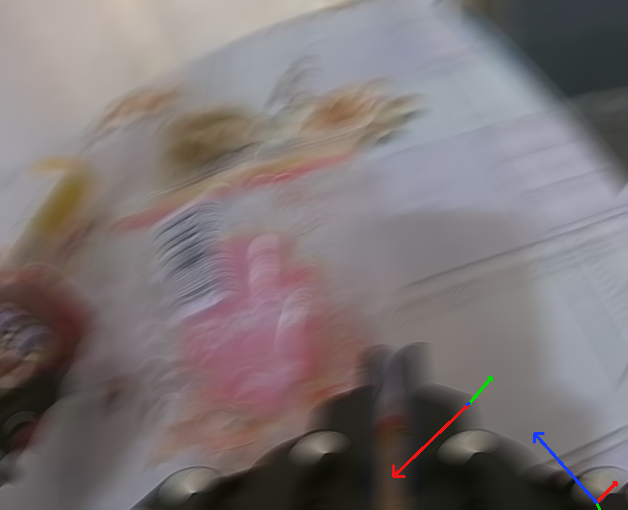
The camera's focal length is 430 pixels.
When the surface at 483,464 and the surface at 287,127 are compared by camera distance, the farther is the surface at 287,127.
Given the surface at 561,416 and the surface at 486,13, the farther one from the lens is the surface at 486,13.
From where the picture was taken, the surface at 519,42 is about 30.7 inches away.
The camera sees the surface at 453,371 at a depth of 6.6 inches.
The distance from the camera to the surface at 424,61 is 12.6 inches.
